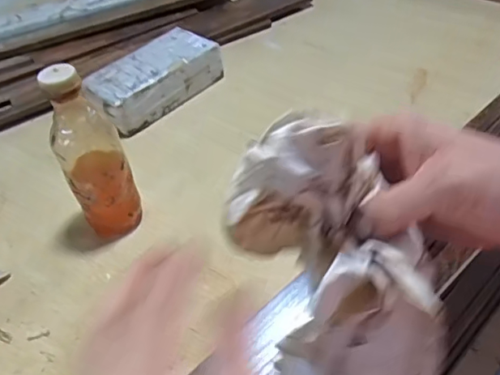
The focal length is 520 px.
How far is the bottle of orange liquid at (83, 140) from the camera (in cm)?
58.6
